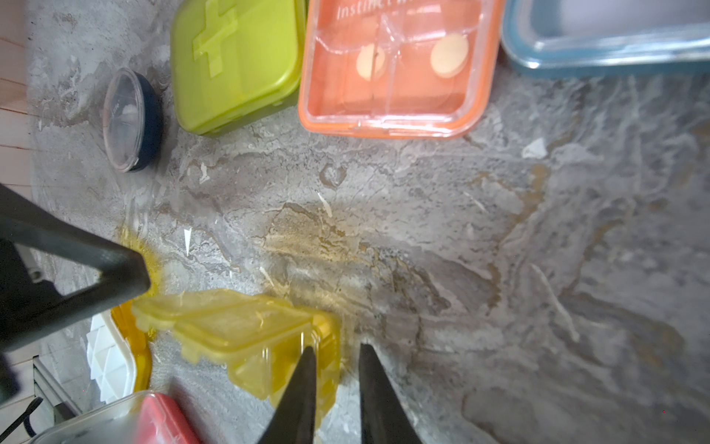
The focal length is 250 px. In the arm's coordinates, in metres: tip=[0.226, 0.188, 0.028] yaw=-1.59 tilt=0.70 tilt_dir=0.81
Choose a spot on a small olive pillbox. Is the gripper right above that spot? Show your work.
Small olive pillbox: pixel (244, 70)
Where the gripper would land: (364, 340)
Offset right in the picture ≈ -0.053 m
Offset up in the picture ≈ 0.115 m
Picture right, in the arm's axes = (cos(yaw), sin(yaw)) = (cos(-1.59), sin(-1.59)) = (-0.019, -1.000)
Picture up, in the arm's axes = (-sin(yaw), cos(yaw)) = (1.000, -0.019)
Move = offset right × picture right + offset up × picture up = -0.053 × (-0.019, -1.000) + 0.115 × (1.000, -0.019) = (0.116, 0.051) m
Target = tip + move = (0.226, 0.188) + (0.116, 0.051) = (0.342, 0.239) m
Length of the move = √(0.116² + 0.051²) = 0.127 m
Lined up (within 0.02 m)? 0.127 ≥ 0.02, so no
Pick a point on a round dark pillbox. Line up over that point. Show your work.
Round dark pillbox: pixel (130, 119)
Where the gripper would land: (364, 340)
Offset right in the picture ≈ -0.190 m
Offset up in the picture ≈ 0.119 m
Picture right, in the arm's axes = (cos(yaw), sin(yaw)) = (cos(-1.59), sin(-1.59)) = (-0.019, -1.000)
Picture up, in the arm's axes = (-sin(yaw), cos(yaw)) = (1.000, -0.019)
Move = offset right × picture right + offset up × picture up = -0.190 × (-0.019, -1.000) + 0.119 × (1.000, -0.019) = (0.123, 0.188) m
Target = tip + move = (0.226, 0.188) + (0.123, 0.188) = (0.349, 0.376) m
Length of the move = √(0.123² + 0.188²) = 0.225 m
Lined up to begin with (within 0.02 m)? 0.225 ≥ 0.02, so no
